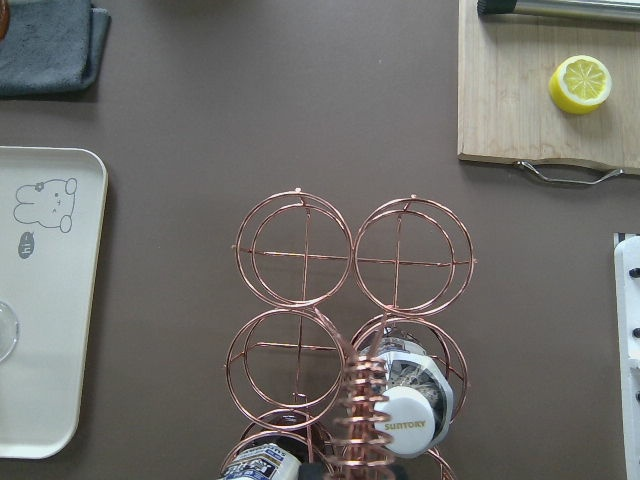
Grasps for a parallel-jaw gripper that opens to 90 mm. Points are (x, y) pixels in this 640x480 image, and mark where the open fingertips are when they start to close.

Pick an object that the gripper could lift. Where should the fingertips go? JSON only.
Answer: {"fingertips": [[287, 325], [307, 287]]}

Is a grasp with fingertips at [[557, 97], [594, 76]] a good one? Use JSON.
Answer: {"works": false, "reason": "too_narrow"}

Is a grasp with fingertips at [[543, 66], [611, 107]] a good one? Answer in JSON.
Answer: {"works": true}

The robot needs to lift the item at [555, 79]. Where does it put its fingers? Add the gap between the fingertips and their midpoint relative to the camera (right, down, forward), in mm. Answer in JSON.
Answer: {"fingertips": [[549, 63], [605, 112]], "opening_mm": 81, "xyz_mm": [282, -170, 510]}

